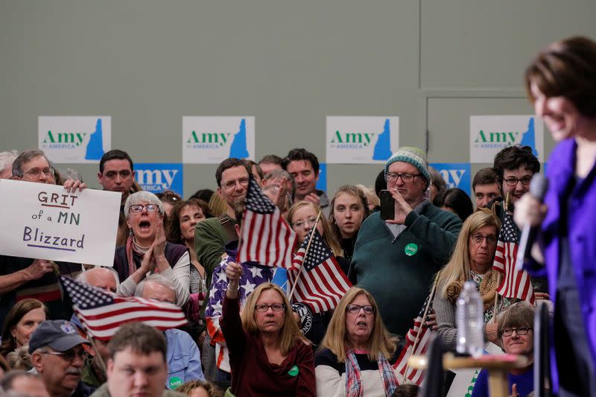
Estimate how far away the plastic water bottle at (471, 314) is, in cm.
706.4
